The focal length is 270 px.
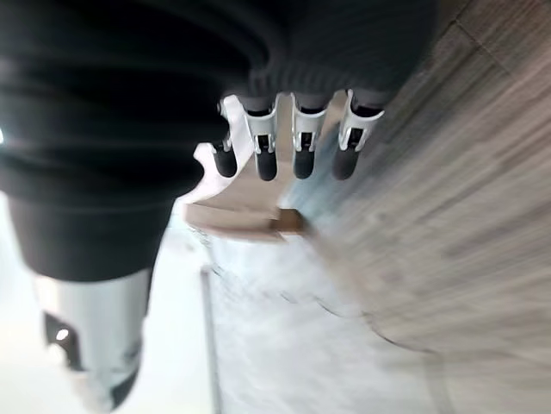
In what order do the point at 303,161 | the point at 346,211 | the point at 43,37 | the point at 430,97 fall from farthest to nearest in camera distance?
the point at 346,211, the point at 430,97, the point at 303,161, the point at 43,37

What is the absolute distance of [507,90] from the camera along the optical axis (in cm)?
55.2

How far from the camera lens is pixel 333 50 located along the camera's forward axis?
0.193ft

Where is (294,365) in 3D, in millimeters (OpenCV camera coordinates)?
(169, 779, 1470)

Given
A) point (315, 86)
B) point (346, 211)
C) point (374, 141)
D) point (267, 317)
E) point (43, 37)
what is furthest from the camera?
point (267, 317)

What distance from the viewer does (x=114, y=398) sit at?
8.1 cm

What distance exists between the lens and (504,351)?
598 millimetres

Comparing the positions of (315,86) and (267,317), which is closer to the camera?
(315,86)

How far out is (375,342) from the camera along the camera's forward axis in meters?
0.930

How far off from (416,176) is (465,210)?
153 millimetres

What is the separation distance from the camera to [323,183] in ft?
3.686

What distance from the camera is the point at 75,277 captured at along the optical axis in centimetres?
6.0

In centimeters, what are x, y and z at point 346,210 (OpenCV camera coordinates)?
(30.9, -4.0, 101.0)

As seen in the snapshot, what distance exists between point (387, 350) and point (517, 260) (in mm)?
486

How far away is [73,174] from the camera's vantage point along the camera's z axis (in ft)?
0.162

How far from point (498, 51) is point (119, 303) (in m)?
0.810

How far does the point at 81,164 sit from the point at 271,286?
1.685 m

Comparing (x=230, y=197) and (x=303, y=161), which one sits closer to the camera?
(x=303, y=161)

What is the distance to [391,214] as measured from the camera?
0.833m

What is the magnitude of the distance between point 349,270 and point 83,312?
1.036 metres

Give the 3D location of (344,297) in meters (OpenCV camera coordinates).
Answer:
(0.316, 0.299, 1.055)

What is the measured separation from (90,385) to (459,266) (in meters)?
0.801

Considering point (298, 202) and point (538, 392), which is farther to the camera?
point (298, 202)
